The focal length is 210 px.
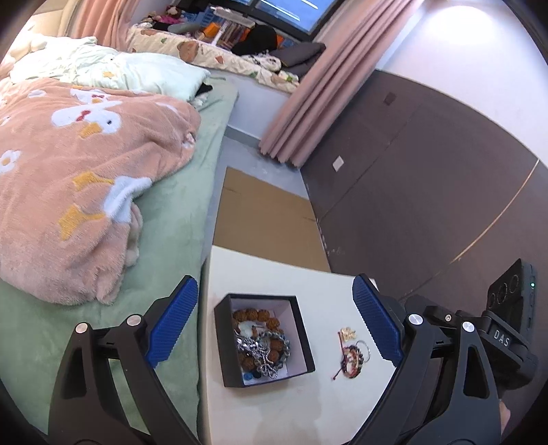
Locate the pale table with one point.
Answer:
(329,404)

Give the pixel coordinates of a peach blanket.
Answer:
(75,171)

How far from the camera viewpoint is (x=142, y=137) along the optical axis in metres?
0.331

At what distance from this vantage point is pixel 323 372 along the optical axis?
0.910 ft

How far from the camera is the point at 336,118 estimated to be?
161.8 cm

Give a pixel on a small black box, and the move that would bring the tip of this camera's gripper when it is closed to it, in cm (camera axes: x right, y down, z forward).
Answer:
(264, 339), offset (-1.3, 12.6, 12.0)

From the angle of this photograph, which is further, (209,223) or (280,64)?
(280,64)

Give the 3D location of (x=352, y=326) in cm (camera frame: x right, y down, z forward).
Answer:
(16.3, 22.3, 37.8)

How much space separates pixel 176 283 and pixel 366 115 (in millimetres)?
1541

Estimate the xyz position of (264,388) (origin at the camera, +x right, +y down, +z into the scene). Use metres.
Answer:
(-0.013, 0.230, 0.221)

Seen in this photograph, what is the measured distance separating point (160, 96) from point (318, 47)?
165.3 centimetres

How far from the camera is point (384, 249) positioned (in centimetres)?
90.8

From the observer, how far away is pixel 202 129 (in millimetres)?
607

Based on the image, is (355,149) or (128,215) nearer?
(128,215)

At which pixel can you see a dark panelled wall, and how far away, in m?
(428,178), 0.777 m

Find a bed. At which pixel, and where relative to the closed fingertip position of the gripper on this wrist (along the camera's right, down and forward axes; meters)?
(171, 219), offset (-0.177, -0.035, 0.206)

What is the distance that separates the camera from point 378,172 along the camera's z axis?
108.0 cm

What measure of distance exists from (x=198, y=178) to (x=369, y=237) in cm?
89.5

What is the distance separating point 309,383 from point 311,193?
1481mm

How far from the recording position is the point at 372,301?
8.5 centimetres

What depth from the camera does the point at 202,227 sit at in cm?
37.5

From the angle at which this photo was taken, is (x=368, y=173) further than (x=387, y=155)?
Yes
